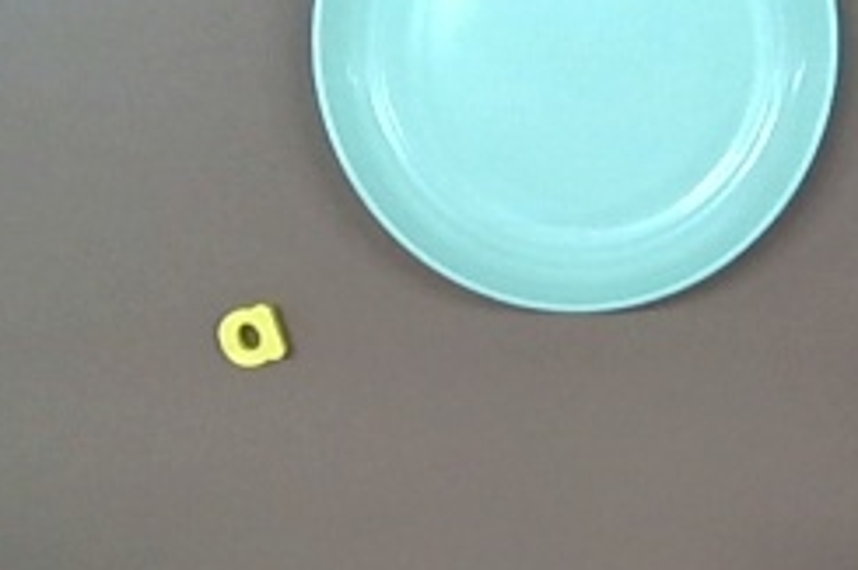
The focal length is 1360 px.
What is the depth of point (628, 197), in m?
0.544
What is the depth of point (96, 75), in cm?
54.6
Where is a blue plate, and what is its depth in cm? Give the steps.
Location: (572, 19)
Opposite edges: (316, 41), (835, 41)
Size in pixels = 835 - 316 = 519 px
Actual size ~ 19.6 cm
Depth = focal length * actual size / size in pixels = 1360 * 19.6 / 519 = 51.4 cm
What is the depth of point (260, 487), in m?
0.589
